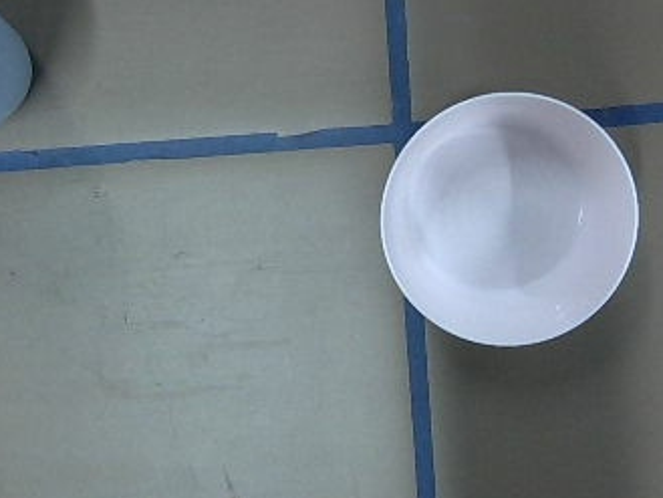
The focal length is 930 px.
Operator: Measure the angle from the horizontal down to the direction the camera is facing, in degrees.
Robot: 79 degrees
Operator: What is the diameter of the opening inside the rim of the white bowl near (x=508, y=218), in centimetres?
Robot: 11.3 centimeters
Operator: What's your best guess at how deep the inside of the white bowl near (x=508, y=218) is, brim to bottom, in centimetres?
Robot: 4.0 centimeters
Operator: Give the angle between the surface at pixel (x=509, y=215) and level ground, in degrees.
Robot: 2 degrees
